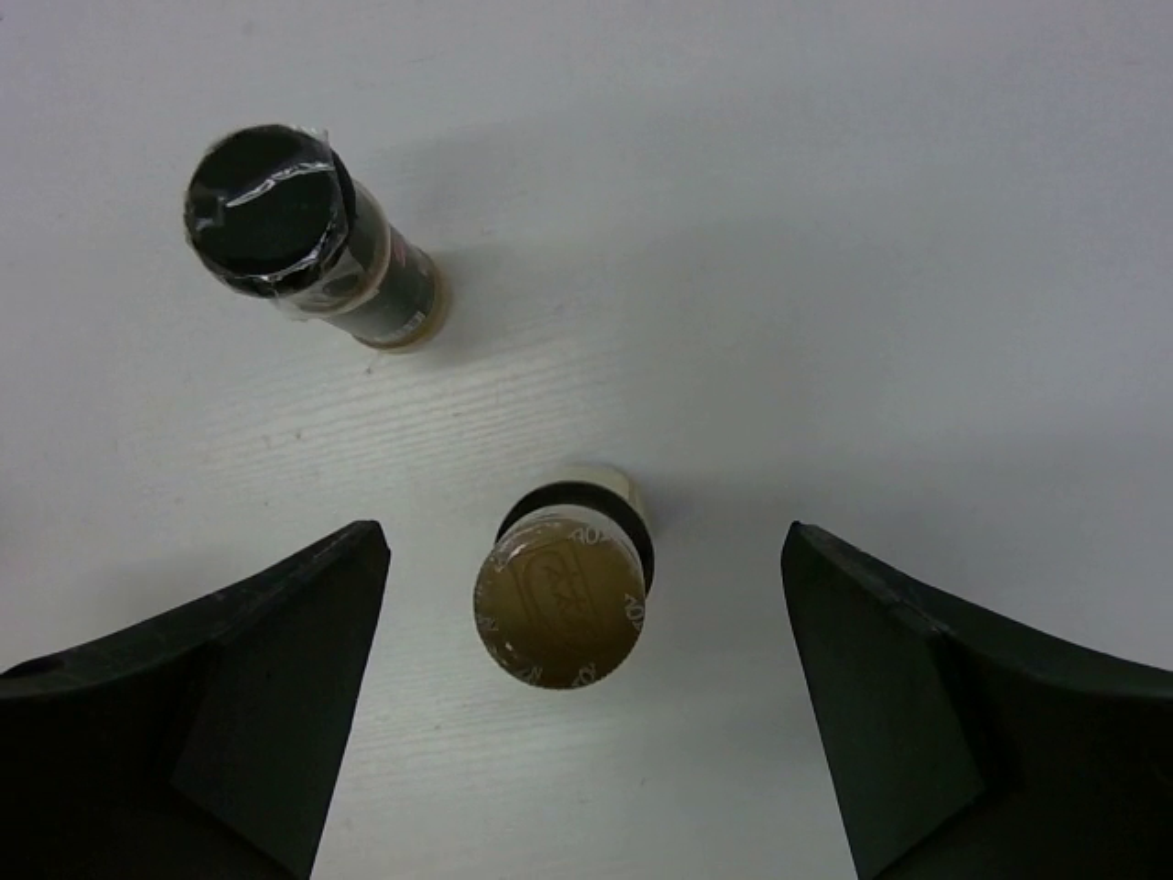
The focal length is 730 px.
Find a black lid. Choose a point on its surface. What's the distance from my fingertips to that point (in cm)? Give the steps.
Where the fingertips would meet: at (580, 538), depth: about 14.9 cm
Black lid: at (270, 191), depth: about 16.6 cm
Forward = object depth - fingertip depth = 16.6 - 14.9 = 1.7 cm
Right of the fingertips: about -7.2 cm
Down from the fingertips: about -7.8 cm
Distance = sqrt(forward^2 + right^2 + down^2) = sqrt(1.7^2 + (-7.2)^2 + (-7.8)^2) = 10.8 cm
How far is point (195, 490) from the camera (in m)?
0.270
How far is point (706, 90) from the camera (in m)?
0.268
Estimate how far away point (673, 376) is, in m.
0.264
